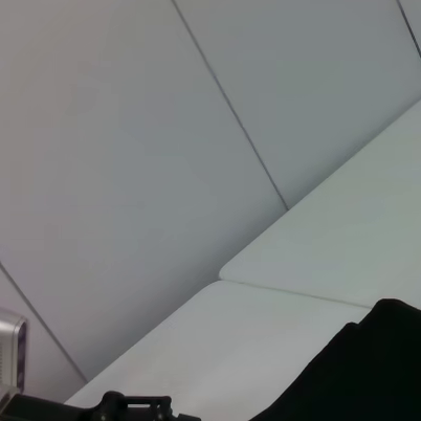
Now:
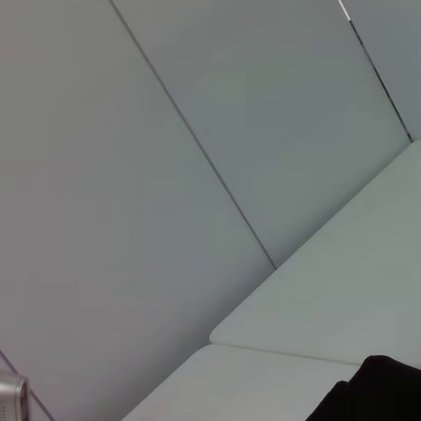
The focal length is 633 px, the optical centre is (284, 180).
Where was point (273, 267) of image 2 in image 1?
[285, 208]
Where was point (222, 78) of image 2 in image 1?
[241, 10]
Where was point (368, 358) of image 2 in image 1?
[379, 301]
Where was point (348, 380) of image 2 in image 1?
[358, 322]
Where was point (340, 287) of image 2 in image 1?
[353, 231]
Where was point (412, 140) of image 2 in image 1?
out of view
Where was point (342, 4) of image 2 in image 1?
out of view
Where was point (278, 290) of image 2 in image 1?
[289, 231]
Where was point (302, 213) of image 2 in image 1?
[317, 155]
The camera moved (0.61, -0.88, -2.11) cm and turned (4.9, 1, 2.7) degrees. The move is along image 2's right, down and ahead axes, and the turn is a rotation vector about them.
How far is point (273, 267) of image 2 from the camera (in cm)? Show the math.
Same point in image 1: (285, 208)
Lens distortion: small
Corrected for the turn = (285, 208) rotated by (-4.9, -1, -2.7) degrees = (277, 263)
Parallax in x = 277 − 273 = 4 px, too small to triangulate
Estimated depth ≈ 103.5 cm
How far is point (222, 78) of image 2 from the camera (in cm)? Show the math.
Same point in image 1: (241, 10)
Lens distortion: small
Corrected for the turn = (241, 10) rotated by (-4.9, -1, -2.7) degrees = (224, 69)
Parallax in y = 69 − 78 = -9 px, too small to triangulate
Estimated depth ≈ 99.3 cm
